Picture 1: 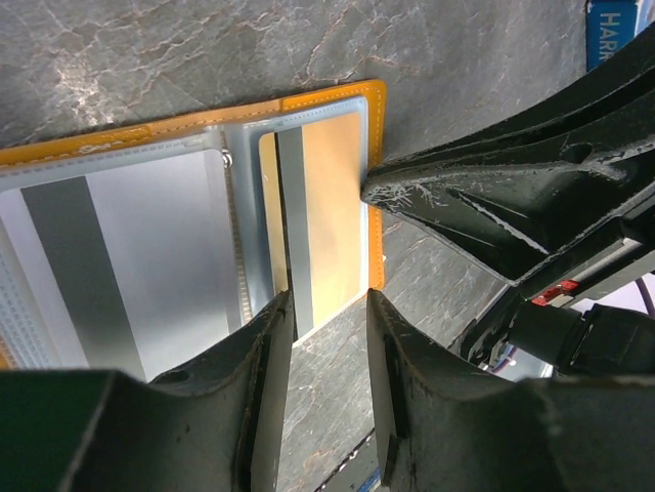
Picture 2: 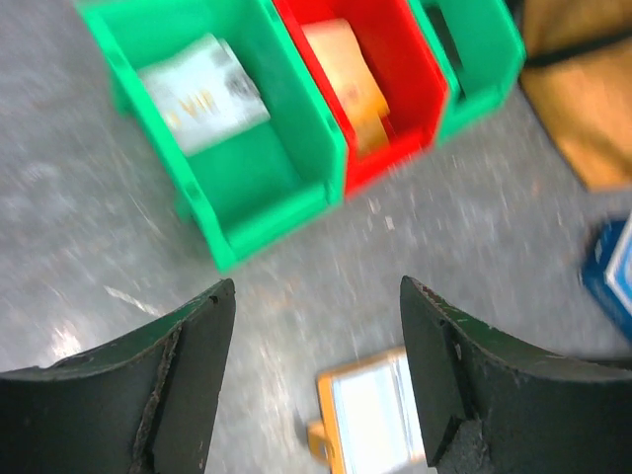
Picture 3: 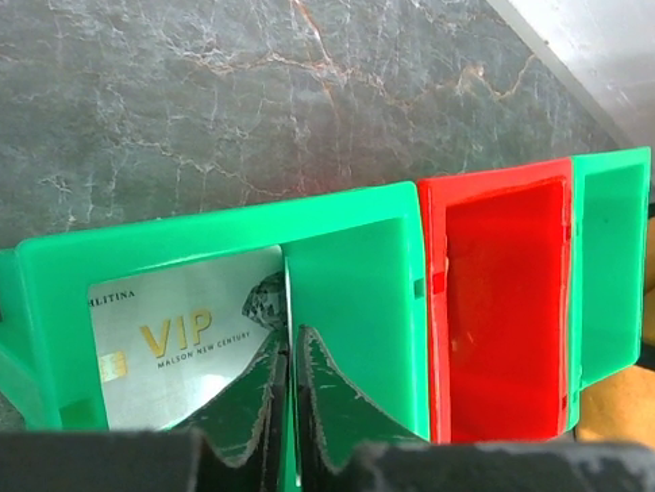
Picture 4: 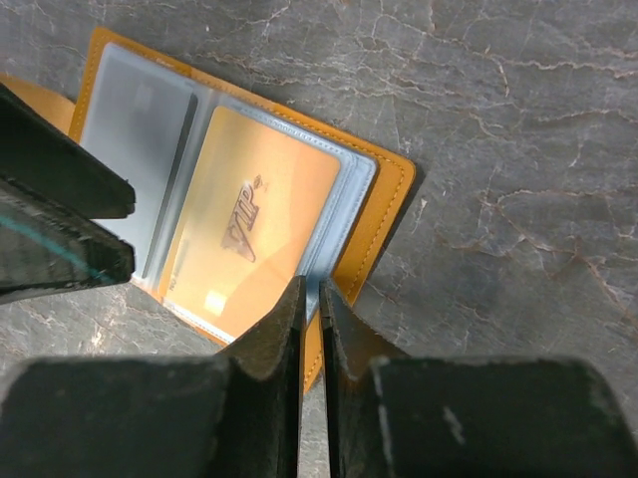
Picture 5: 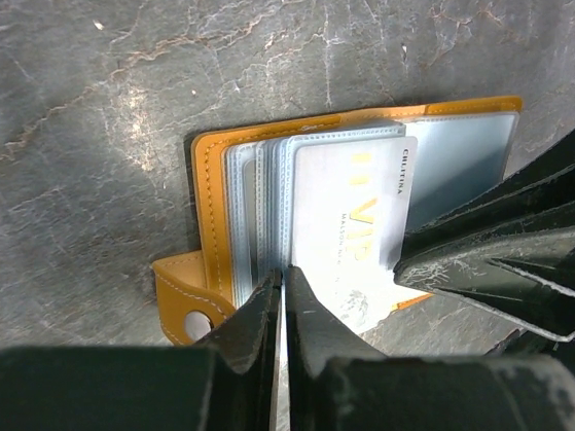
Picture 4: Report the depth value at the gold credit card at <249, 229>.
Close to 6.3 inches.
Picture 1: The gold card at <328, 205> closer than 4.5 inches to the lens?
no
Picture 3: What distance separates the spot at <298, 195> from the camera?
Somewhere near 9.5 inches.
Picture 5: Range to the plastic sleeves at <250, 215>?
Maybe 5.4 inches.
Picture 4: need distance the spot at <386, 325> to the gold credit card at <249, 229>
~2.6 inches
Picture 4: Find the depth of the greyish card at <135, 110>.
Close to 6.8 inches.
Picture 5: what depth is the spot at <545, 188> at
Depth: 6.2 inches.
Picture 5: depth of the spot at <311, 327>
I'd say 3.5 inches.
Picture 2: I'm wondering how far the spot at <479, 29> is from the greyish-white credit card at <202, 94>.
~11.6 inches
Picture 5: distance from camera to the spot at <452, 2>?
Roughly 6.7 inches from the viewpoint.
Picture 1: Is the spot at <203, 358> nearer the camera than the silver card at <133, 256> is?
yes
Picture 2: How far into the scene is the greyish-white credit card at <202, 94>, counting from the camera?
Looks like 11.9 inches.
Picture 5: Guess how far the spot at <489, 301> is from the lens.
The depth is 6.8 inches.
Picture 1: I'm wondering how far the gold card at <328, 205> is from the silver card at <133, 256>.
Looks like 3.1 inches.
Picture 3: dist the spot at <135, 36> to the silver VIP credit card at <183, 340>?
Approximately 4.2 inches.
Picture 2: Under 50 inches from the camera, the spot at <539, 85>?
yes
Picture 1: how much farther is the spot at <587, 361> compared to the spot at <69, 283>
9.9 inches, approximately.
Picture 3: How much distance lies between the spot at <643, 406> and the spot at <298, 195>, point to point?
Roughly 15.5 inches.
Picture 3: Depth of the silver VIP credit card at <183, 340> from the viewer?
Estimated at 7.1 inches.
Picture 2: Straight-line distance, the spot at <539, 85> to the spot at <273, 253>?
About 15.5 inches, straight-line.
